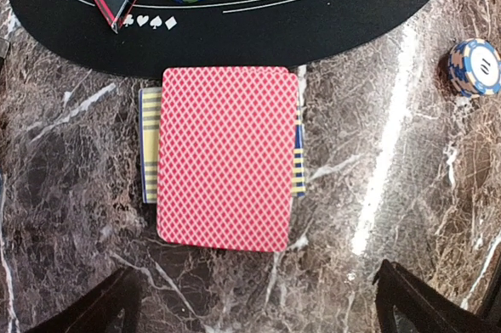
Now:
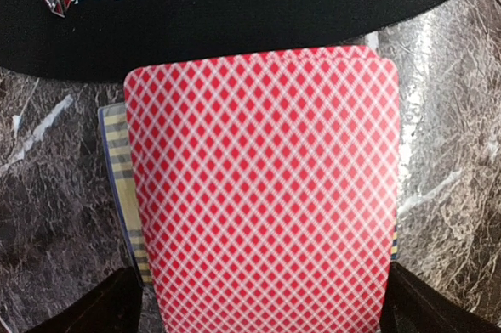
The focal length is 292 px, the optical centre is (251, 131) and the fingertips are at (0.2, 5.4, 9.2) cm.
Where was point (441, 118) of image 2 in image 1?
[345, 119]
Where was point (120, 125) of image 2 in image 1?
[153, 99]
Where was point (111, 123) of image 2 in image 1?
[147, 97]
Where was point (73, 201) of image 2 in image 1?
[102, 153]
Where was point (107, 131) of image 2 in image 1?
[144, 102]
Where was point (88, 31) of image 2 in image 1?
[133, 45]
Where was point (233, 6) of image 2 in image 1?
[223, 42]
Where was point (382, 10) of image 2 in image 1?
[311, 51]
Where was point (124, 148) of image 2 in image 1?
[155, 112]
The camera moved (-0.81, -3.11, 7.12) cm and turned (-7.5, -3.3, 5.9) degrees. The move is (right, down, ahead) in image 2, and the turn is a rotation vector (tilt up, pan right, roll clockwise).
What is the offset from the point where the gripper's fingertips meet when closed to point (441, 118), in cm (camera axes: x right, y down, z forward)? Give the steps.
In image 1: (345, 119)
Lens distortion: too large to triangulate
Depth by eye ~ 9.6 cm
Right of the camera ~ 7.3 cm
Down from the camera ~ -0.5 cm
From the fingertips = (right, down, depth) - fingertips = (7.3, -0.5, 9.6) - (0.2, 5.4, 9.2) = (7.1, -5.9, 0.4) cm
Between the fingers? no
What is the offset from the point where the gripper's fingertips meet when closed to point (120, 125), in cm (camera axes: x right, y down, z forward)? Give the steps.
In image 1: (153, 99)
Lens distortion: small
With the camera's turn undone = (153, 99) rotated by (7.5, 3.3, -5.9) degrees = (165, 70)
Disparity in y = 70 - 125 = -55 px
Pixels from centre = 70 - 131 = -61 px
Depth = (focal length * move down - pixels from centre * move ahead) / disparity = (292 * (-3.11) - (-61) * 7.12) / (-55) = (-908.12 - (-434.32)) / (-55) = -473.8 / (-55) = 8.6 cm
Right of the camera ~ -4.2 cm
Down from the camera ~ -0.2 cm
From the fingertips = (right, down, depth) - fingertips = (-4.2, -0.2, 8.6) - (0.2, 5.4, 9.2) = (-4.4, -5.6, -0.6) cm
Between the fingers? no
